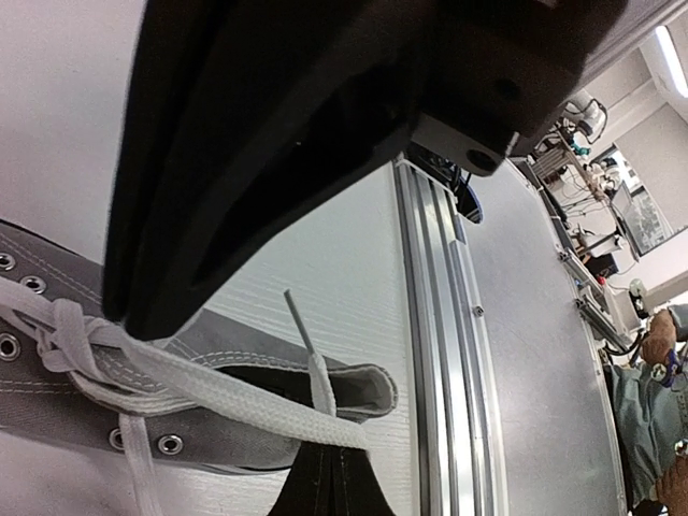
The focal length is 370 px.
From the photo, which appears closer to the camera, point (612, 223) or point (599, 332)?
point (599, 332)

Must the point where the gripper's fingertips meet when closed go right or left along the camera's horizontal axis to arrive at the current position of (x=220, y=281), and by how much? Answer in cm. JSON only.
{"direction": "left", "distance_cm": 2.4}

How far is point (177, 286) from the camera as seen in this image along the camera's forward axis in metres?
0.061

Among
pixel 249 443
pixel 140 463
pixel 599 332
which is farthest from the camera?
pixel 599 332

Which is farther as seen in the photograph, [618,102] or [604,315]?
[618,102]

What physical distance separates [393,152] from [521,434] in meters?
0.332

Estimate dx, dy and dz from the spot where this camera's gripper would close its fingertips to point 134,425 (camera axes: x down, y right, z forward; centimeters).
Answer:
(0.5, -6.5, 0.4)

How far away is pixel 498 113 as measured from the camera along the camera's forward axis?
72mm

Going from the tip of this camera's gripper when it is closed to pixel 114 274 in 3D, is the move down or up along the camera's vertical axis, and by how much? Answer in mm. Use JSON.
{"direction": "up", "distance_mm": 48}

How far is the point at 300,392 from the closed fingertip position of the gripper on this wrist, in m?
0.041

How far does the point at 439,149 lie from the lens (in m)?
0.091

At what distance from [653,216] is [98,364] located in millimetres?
4150

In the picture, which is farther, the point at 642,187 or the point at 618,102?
the point at 618,102

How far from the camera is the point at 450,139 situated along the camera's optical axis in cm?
8.3

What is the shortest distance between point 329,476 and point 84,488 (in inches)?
4.73

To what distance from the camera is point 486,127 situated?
76 millimetres

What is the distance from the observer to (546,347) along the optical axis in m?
0.423

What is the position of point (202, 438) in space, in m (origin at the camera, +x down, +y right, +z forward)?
(0.066, -0.046, 0.112)

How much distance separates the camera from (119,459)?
0.397 ft

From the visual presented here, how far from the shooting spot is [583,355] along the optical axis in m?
0.530

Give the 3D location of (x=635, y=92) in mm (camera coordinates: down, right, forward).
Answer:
(-2061, 3919, 3331)

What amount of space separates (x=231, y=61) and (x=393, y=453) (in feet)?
0.775

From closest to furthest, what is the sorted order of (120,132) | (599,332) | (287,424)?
1. (287,424)
2. (120,132)
3. (599,332)

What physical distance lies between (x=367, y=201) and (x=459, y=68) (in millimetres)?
270

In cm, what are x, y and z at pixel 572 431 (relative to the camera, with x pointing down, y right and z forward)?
(23.8, 31.4, 37.3)

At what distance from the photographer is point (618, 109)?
3.483 m
